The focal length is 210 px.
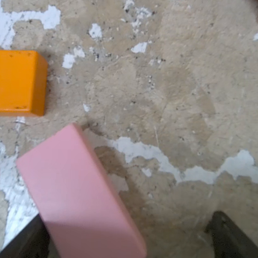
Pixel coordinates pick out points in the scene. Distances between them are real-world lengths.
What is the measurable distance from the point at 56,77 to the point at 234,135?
0.320 ft

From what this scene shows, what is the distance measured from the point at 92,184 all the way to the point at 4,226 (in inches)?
2.06

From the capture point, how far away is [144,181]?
0.348 feet

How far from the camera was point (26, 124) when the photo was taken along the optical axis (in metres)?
0.110

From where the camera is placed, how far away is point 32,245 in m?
0.084

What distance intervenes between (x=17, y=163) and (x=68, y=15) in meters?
0.079

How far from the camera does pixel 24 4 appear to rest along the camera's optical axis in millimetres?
116

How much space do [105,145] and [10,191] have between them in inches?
1.98

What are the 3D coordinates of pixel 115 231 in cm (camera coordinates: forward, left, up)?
(8.6, 0.5, -3.6)

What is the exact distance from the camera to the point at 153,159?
0.107 m

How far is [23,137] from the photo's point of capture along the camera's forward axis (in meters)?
0.109

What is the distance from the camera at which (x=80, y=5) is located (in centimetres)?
11.5

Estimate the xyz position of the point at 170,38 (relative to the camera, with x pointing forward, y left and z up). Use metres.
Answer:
(0.113, -0.023, 0.048)

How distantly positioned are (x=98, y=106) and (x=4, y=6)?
0.080m

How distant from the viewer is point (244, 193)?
4.13 inches

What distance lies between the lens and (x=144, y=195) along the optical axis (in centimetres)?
10.6

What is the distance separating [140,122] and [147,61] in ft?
0.104

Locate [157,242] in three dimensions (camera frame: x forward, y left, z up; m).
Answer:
(0.104, -0.014, -0.049)
